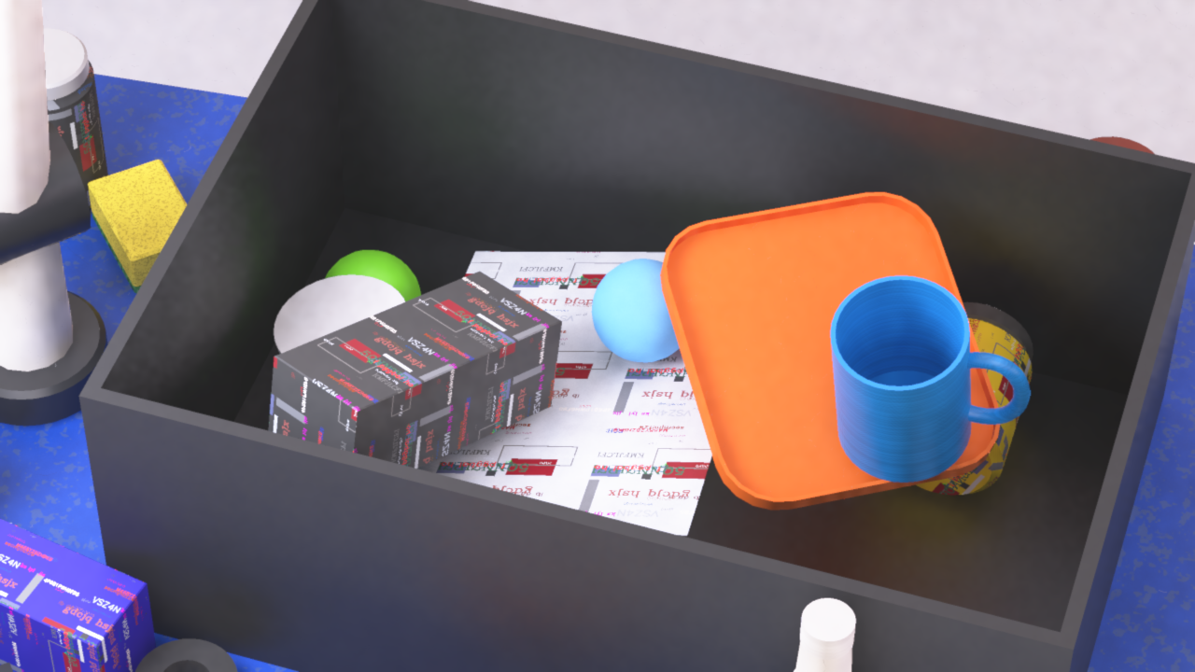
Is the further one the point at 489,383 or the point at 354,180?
the point at 354,180

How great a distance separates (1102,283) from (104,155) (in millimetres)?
708

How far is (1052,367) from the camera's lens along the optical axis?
7.543 ft

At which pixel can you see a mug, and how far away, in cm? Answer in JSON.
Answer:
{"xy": [904, 352], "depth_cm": 210.3}

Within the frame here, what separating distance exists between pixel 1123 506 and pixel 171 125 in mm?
787

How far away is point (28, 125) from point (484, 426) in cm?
33.7

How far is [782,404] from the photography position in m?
2.111

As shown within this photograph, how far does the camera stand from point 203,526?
2056 mm

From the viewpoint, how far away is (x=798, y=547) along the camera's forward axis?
7.232ft

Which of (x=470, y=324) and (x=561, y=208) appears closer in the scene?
(x=470, y=324)

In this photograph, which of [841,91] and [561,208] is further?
[561,208]

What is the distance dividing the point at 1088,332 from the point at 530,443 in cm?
40.0

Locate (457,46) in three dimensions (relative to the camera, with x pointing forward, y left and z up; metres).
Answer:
(2.255, 0.093, 0.193)

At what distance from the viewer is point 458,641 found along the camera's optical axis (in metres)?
2.059

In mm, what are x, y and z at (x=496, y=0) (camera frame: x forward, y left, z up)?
(3621, 108, 359)

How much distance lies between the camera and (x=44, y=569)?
82.73 inches

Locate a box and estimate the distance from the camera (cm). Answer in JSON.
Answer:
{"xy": [421, 374], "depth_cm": 205.2}

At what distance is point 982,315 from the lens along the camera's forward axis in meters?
2.238

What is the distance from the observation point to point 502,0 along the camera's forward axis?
3621mm
